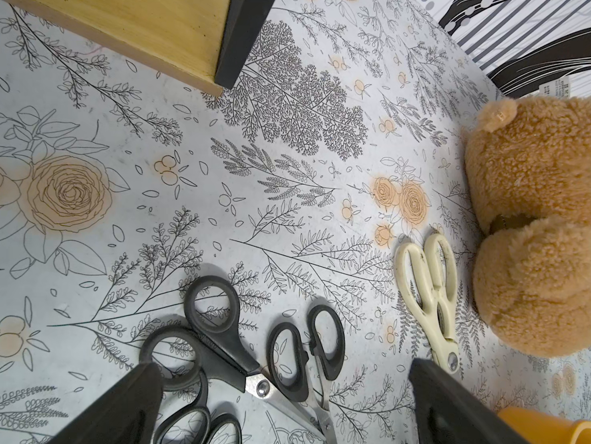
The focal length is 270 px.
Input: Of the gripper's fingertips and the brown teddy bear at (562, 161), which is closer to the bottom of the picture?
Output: the gripper's fingertips
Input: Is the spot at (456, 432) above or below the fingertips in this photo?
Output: below
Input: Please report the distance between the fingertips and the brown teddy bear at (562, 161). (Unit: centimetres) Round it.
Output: 31 centimetres
